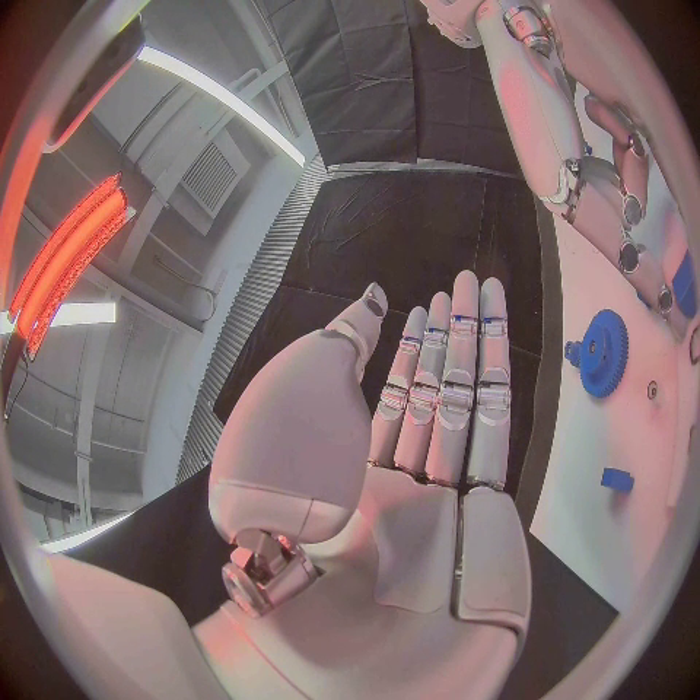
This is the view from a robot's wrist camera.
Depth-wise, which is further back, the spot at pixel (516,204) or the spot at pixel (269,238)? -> That's the spot at pixel (269,238).
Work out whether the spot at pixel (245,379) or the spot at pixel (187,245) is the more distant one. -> The spot at pixel (187,245), by depth.
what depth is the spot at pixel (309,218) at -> It's about 1.27 m away.
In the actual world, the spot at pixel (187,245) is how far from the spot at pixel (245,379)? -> Best guess: 1.42 m.
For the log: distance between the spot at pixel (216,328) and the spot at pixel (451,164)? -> Best guess: 1.95 m.
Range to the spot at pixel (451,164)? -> I'd estimate 0.93 m.
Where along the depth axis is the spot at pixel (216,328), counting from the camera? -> Around 1.40 m.
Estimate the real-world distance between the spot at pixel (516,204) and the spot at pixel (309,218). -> Estimated: 1.27 m.
